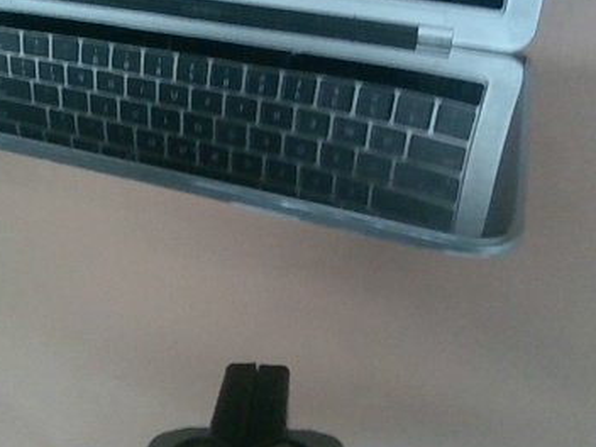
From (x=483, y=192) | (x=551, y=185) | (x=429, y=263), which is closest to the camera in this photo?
(x=483, y=192)

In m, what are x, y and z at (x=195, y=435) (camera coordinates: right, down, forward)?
(-0.020, 0.042, 0.133)

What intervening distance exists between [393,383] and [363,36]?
19.6 cm

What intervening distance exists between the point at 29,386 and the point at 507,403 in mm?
332

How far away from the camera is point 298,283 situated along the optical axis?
366mm

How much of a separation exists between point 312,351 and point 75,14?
224 mm

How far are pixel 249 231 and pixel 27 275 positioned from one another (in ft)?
0.556

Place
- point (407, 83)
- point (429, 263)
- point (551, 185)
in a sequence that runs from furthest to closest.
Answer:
point (429, 263)
point (551, 185)
point (407, 83)

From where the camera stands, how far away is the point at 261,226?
0.358m

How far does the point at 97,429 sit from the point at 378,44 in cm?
34.6

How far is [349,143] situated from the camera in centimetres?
26.2

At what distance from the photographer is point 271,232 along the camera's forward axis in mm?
358

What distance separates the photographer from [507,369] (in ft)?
1.138

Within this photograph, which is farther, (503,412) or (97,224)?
(97,224)

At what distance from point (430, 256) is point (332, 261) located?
0.173ft

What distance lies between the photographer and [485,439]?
0.370m

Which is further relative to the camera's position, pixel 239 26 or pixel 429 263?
pixel 429 263

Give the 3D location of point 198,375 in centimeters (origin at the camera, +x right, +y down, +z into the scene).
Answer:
(-6.2, 9.4, 42.1)

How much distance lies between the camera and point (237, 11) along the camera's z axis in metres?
0.300

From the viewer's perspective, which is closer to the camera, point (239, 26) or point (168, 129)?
point (168, 129)

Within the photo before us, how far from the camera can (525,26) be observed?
261 millimetres

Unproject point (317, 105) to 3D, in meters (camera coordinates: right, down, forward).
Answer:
(0.008, -0.050, 0.275)

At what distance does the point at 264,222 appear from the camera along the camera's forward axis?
0.356 meters
